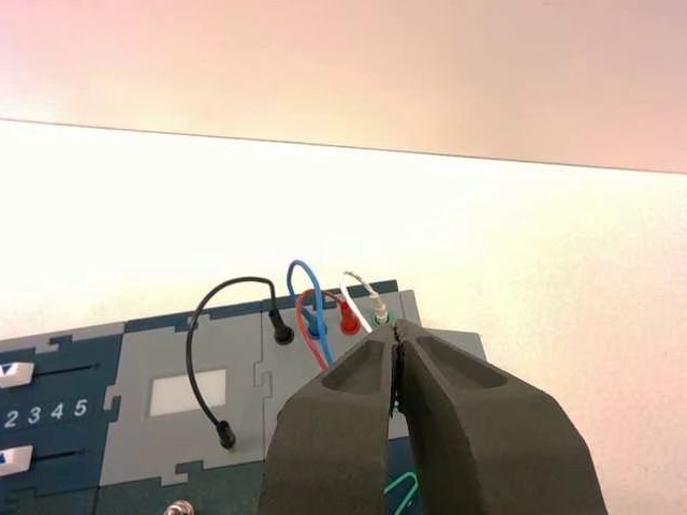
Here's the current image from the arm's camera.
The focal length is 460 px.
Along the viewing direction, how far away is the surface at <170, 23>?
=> ~0.443 m
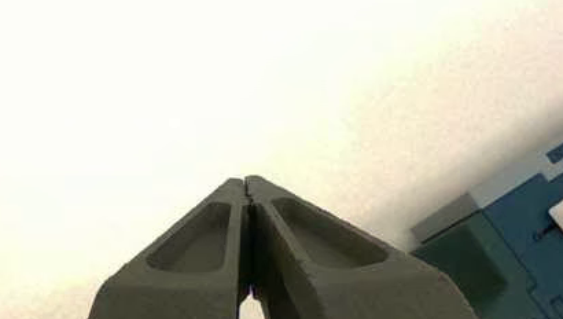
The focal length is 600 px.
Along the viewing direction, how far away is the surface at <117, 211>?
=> ~0.340 m
